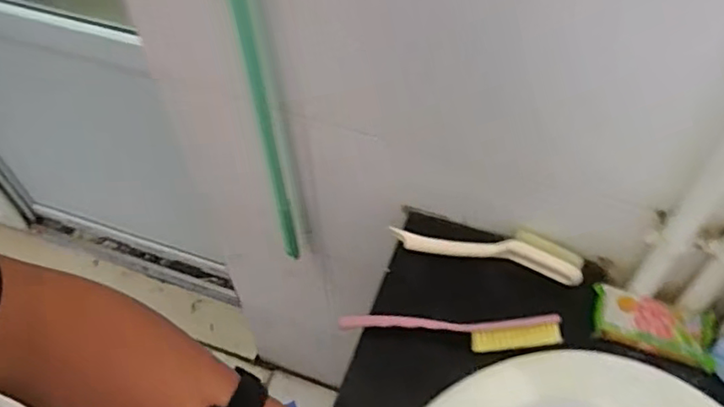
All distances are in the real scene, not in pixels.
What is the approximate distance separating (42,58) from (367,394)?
1068 mm

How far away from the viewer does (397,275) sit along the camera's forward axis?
704 mm

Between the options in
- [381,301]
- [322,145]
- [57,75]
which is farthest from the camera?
[57,75]

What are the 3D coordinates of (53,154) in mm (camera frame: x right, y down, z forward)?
(-711, -114, 1391)

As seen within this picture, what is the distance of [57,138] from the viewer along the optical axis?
54.38 inches

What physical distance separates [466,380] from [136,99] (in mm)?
1031

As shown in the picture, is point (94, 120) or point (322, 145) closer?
point (322, 145)

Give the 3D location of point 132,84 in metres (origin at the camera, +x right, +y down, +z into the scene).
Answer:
(-0.500, -0.261, 1.318)

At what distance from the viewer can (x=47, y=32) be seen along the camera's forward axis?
97.6 cm

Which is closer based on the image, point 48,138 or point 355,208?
point 355,208

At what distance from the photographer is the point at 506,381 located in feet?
1.99

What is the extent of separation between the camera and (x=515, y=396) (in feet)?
1.97

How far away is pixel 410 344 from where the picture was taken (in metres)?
0.65

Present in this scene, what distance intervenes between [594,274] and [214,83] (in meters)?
0.93

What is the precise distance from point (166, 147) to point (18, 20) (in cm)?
48.8

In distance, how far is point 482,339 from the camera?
621 millimetres

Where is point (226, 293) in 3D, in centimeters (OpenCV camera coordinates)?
(-33.7, 22.3, 150.1)

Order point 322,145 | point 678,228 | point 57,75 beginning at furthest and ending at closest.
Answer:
1. point 57,75
2. point 322,145
3. point 678,228

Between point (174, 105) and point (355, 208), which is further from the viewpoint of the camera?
point (174, 105)

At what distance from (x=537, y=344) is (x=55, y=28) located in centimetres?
86.0

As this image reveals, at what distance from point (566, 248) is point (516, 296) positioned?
77mm

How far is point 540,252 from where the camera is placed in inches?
26.57

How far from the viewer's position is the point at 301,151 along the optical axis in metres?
0.78
